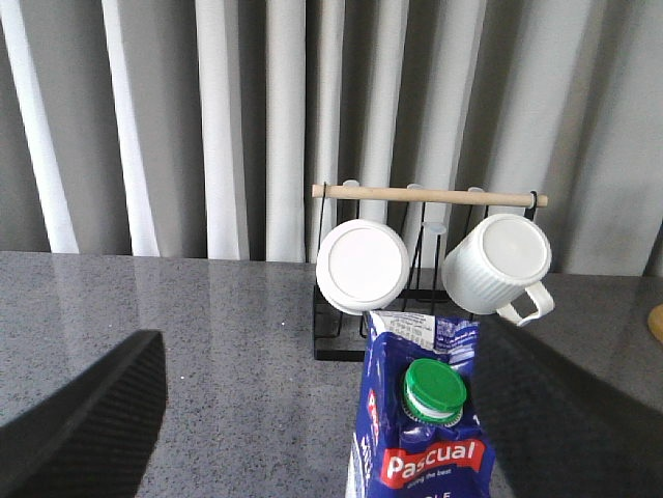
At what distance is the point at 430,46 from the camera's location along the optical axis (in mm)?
606

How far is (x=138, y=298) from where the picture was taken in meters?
0.632

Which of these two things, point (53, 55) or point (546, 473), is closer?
point (546, 473)

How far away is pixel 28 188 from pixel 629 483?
0.813m

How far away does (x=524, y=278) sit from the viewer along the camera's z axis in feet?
1.538

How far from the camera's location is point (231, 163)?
2.152 feet

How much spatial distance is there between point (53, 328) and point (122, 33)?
0.342 meters

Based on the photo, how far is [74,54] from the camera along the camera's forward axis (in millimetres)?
625

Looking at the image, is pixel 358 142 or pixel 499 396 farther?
pixel 358 142

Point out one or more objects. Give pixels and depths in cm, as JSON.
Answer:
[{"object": "rack", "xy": [337, 336], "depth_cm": 57.0}, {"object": "milk", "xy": [424, 425], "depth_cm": 24.5}]

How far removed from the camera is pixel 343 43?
59.4 cm

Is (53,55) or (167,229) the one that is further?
(167,229)

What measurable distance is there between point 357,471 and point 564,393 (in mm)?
256

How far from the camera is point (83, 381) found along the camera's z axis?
3.20 inches

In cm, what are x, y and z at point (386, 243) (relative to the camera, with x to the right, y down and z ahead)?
(5.0, 1.6, 46.7)

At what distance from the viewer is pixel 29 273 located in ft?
2.206

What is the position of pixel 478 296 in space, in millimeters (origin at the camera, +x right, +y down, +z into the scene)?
(146, 70, 510)

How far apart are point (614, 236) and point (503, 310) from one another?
0.941 feet
